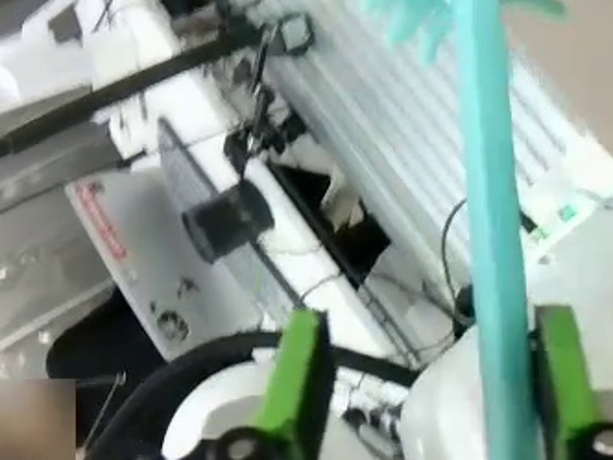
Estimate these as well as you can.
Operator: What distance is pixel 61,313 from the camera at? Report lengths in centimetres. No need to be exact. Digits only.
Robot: 278
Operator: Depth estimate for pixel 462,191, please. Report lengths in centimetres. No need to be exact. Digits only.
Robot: 69
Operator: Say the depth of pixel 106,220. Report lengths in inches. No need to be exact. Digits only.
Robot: 42
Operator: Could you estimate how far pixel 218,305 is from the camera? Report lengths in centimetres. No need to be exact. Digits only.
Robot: 111
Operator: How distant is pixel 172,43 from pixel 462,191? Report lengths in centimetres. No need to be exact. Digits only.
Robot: 48
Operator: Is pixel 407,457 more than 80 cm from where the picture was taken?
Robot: no
